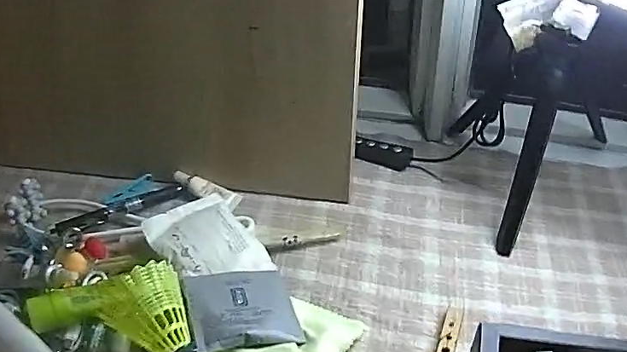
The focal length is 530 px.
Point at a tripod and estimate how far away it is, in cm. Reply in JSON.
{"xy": [530, 158], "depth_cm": 40.8}
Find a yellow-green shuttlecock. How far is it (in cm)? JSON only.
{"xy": [155, 308], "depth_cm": 31.7}
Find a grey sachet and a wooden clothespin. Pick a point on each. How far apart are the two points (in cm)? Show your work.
Grey sachet: pixel (240, 308), depth ≈ 34.9 cm
Wooden clothespin: pixel (447, 347), depth ≈ 35.0 cm
Difference in the image plane ≈ 14.3 cm
Depth difference = 35.0 - 34.9 = 0.1 cm
Total distance = √(difference in the image plane² + depth difference²) = √(14.3² + 0.1²) = 14.3 cm
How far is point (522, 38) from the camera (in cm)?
39.0
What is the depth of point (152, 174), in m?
0.48
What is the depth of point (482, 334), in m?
0.32
